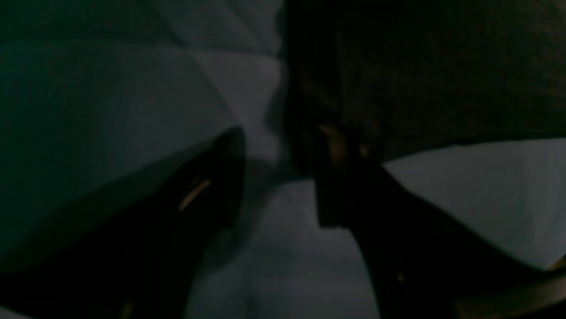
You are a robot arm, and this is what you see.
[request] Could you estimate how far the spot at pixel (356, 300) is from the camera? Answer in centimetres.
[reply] Estimated at 14.3 centimetres.
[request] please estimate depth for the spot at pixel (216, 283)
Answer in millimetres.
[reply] The spot at pixel (216, 283) sits about 116 millimetres away.
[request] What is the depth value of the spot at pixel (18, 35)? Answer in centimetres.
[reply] Depth: 8.9 centimetres.
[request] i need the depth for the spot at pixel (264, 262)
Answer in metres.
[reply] I'd say 0.124 metres.
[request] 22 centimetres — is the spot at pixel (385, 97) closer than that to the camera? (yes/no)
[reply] yes
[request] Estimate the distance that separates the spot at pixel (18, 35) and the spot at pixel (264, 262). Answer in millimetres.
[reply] It comes to 139 millimetres.
